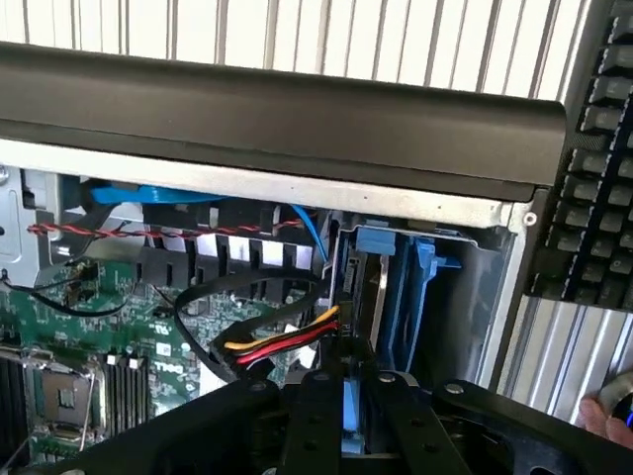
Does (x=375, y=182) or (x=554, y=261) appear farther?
(x=554, y=261)

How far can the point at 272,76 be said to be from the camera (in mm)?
147

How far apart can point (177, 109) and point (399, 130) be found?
0.274 feet

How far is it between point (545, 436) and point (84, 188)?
0.668ft

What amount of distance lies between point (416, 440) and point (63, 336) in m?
0.385

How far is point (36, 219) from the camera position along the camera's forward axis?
0.797 ft

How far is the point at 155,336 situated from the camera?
1.151ft

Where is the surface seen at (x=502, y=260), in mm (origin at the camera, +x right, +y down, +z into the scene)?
(79, 8, 163)

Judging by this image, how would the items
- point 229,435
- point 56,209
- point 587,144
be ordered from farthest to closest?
point 587,144, point 56,209, point 229,435

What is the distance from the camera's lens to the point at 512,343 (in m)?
0.343

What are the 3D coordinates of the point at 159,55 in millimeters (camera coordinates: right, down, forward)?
(-128, -152, 314)

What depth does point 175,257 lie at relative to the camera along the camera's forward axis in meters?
0.246

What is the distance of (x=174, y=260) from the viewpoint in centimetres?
24.7

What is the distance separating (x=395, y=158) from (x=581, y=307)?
0.284m

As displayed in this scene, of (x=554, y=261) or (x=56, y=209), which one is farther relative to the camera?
(x=554, y=261)

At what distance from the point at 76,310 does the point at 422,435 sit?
340 millimetres

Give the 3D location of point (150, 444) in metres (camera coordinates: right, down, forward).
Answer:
(-0.033, 0.041, 0.078)

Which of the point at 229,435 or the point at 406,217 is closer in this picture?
the point at 229,435

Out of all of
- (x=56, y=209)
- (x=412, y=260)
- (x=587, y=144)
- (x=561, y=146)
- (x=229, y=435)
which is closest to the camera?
(x=229, y=435)

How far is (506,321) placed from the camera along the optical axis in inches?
6.24

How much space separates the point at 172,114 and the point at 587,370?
1.281 ft

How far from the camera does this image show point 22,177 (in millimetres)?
237

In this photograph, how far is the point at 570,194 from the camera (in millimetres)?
276
